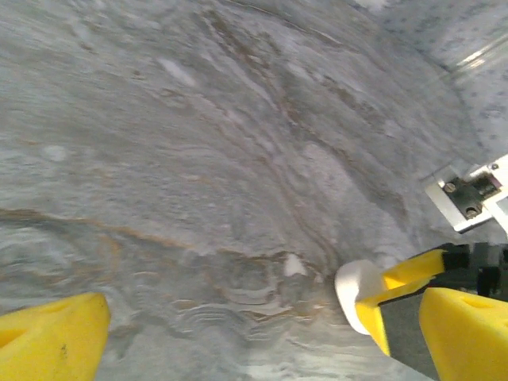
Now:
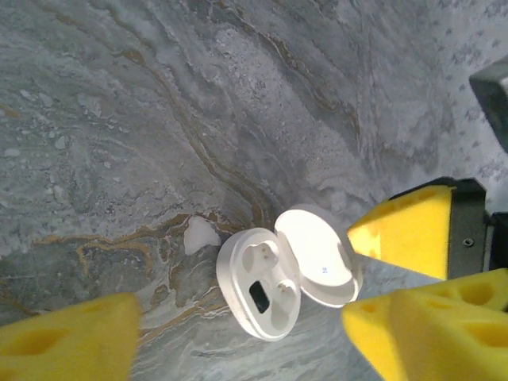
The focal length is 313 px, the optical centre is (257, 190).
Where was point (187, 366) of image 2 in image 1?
[284, 347]
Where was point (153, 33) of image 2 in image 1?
[272, 148]
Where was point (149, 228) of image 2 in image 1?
[267, 255]
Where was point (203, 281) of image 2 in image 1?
[295, 295]
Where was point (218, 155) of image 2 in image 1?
[305, 218]
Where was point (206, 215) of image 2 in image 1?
[297, 254]
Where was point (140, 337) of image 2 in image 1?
[259, 318]
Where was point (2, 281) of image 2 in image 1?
[204, 266]
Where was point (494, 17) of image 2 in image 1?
out of view
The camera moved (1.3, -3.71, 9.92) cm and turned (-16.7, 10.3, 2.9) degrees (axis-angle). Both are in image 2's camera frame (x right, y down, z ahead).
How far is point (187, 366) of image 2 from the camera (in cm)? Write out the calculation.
In image 1: (284, 347)
Lens distortion: small
Without the rotation = (284, 347) rotated by (16.7, -10.3, -2.9) degrees = (232, 245)
Shift in y = 245 - 366 = -121 px
Pixels from centre = 245 - 190 = 55 px
Depth = (focal length * move down - pixels from centre * move ahead) / shift = (313 * (-3.71) - 55 * 9.92) / (-121) = (-1161.23 - 545.6) / (-121) = -1706.83 / (-121) = 14.1 cm
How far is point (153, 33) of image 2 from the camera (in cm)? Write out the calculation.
In image 1: (272, 148)
Lens distortion: small
Without the rotation = (272, 148) rotated by (16.7, -10.3, -2.9) degrees = (209, 48)
Shift in x = 209 - 153 = 56 px
Pixels from centre = 209 - 257 = -48 px
Depth = (focal length * move right - pixels from centre * move ahead) / shift = (313 * 1.3 - (-48) * 9.92) / 56 = (406.9 - (-476.16)) / 56 = 883.06 / 56 = 15.8 cm
